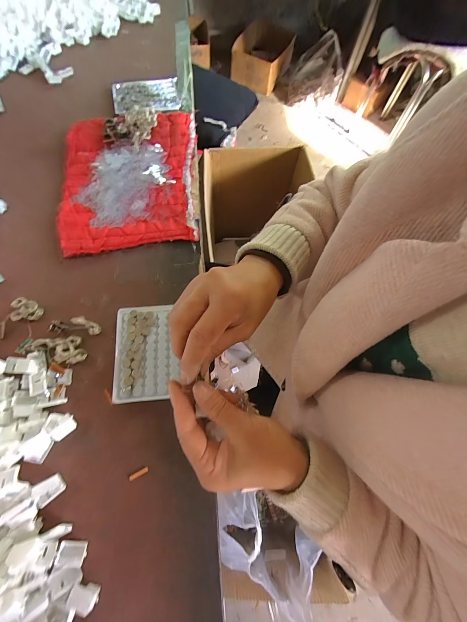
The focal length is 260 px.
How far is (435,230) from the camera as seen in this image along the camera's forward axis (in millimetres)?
194

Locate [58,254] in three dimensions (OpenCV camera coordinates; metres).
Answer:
(-0.273, -0.087, 0.410)

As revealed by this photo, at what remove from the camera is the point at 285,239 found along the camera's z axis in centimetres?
28.3

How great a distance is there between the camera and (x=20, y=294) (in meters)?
0.384

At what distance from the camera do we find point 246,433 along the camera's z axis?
208 mm

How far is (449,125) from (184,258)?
1.075 feet

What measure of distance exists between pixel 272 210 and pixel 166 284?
0.830 meters

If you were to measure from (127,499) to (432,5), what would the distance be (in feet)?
5.509

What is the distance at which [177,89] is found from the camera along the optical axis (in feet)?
1.883

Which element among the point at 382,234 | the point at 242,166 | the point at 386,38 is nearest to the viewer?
the point at 382,234

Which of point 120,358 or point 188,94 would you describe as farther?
point 188,94

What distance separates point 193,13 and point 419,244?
8.018 feet

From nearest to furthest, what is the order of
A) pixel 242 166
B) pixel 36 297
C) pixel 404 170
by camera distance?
pixel 404 170 → pixel 36 297 → pixel 242 166

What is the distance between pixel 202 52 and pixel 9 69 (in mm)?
1698

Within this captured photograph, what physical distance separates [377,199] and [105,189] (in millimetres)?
431

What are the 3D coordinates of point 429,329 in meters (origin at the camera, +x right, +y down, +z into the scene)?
(0.137, 0.014, 0.182)

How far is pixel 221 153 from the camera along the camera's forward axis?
2.704 ft

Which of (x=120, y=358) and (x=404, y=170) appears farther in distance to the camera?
(x=120, y=358)

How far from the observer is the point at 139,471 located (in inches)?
11.93

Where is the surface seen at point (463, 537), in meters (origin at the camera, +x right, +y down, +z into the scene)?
(0.138, 0.137, 0.152)

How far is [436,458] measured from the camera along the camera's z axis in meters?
0.169

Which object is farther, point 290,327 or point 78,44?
point 78,44

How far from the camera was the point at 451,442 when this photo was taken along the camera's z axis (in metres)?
0.160
